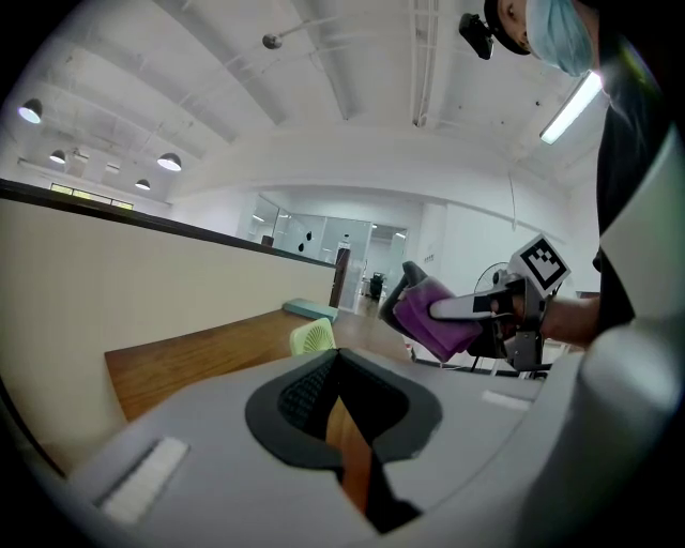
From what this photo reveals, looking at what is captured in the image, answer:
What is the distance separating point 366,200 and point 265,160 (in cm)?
245.7

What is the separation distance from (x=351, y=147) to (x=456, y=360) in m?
3.641

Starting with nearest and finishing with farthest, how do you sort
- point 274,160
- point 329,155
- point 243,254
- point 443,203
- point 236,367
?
1. point 236,367
2. point 243,254
3. point 443,203
4. point 329,155
5. point 274,160

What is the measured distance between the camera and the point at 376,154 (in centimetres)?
215.2

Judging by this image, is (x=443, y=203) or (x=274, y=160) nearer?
(x=443, y=203)

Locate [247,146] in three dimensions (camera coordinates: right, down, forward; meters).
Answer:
(-2.112, -2.911, 2.845)

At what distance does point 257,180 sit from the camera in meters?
2.688

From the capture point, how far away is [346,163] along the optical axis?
88.87 inches

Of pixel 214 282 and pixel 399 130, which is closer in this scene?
pixel 214 282

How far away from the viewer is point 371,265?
14.444 ft

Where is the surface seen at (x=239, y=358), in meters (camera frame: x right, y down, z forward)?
(-0.238, 0.203, 0.320)

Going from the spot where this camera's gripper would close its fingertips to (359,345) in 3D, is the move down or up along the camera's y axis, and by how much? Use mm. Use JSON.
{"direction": "down", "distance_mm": 211}

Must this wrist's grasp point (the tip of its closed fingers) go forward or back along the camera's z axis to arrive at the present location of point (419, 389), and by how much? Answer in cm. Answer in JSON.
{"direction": "back", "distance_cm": 5.6}

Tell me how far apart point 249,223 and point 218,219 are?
74.1 cm

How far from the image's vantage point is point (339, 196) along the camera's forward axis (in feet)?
12.600

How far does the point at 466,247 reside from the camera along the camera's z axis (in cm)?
177.9

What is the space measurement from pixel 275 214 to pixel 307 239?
1.165m

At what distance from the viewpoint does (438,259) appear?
1.989 metres

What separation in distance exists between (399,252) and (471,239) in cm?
228.1

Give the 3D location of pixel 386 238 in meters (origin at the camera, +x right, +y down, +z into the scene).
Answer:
(1.301, -0.955, 4.316)

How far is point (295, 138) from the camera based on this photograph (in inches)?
100.64

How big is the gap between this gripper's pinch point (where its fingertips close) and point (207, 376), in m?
0.324

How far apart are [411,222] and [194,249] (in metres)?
4.138

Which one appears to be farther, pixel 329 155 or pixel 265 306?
pixel 329 155

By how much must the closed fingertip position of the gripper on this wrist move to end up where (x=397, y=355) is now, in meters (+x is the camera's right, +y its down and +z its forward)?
(0.194, 0.240, 0.402)

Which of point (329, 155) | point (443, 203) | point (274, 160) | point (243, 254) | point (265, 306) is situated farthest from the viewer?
point (274, 160)

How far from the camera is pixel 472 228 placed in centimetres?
177.0
